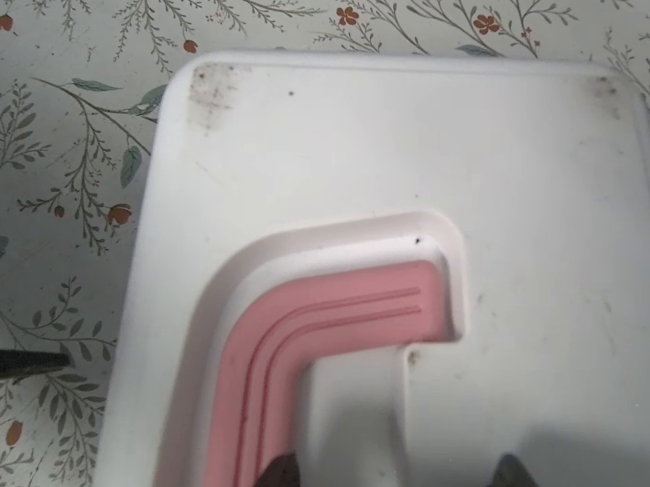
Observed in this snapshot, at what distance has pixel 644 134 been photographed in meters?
0.110

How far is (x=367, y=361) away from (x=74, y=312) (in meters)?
0.188

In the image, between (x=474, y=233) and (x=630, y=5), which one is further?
(x=630, y=5)

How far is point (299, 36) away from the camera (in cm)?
28.4

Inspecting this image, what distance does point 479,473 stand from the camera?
0.093 metres

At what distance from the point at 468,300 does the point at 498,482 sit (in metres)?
0.036

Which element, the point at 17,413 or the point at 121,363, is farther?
the point at 17,413

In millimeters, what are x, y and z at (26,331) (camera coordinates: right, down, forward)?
(-139, 39, 245)

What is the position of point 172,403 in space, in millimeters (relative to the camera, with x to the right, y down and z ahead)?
(-31, 32, 104)

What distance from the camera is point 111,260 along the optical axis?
252mm

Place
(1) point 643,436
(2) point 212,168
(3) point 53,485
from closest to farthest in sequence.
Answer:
(1) point 643,436 → (2) point 212,168 → (3) point 53,485

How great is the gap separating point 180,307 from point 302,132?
0.160ft

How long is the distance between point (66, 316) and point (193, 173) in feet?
0.538

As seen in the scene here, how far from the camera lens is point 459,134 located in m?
0.115

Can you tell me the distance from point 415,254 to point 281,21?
22.6 cm

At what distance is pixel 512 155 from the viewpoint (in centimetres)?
11.2

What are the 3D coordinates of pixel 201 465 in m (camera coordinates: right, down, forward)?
(-0.025, 0.044, 0.104)

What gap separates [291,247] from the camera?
4.47 inches

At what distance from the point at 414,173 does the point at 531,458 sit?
2.62 inches

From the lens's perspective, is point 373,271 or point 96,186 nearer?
point 373,271

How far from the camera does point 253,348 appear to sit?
0.360 feet

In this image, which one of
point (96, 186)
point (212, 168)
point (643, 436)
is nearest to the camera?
point (643, 436)

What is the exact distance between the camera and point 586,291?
10.1 cm
